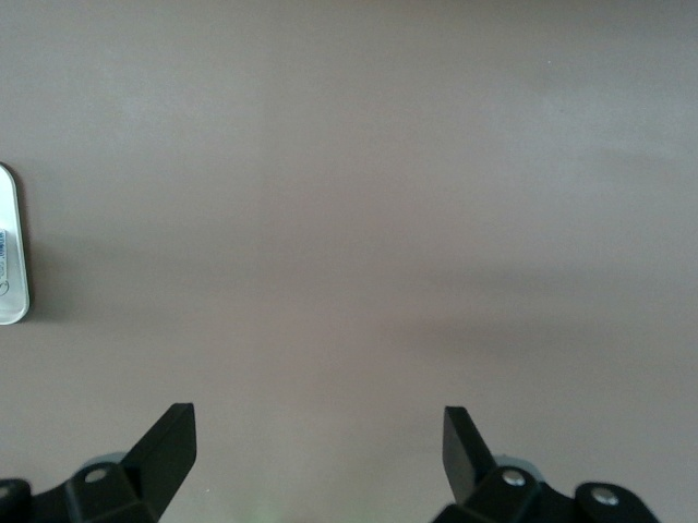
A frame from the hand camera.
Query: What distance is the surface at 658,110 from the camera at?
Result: 54.1 cm.
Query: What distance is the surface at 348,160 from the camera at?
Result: 54.3 cm.
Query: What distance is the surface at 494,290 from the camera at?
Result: 58.8 cm.
